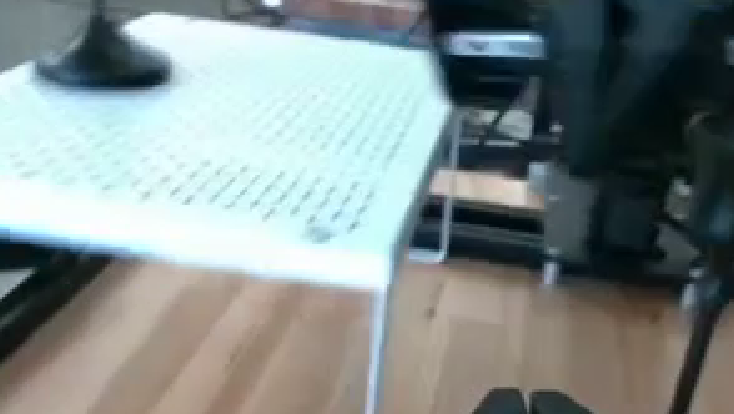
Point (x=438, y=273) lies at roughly 61 cm from the camera.
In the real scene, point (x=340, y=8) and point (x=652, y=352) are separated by 124 cm, point to point.
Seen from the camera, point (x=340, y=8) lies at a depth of 164 cm.
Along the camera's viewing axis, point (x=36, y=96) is 43 cm out.
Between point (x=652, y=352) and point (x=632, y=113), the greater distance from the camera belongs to point (x=652, y=352).
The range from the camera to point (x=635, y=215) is 59 cm.
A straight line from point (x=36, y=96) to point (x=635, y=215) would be 40 cm long.
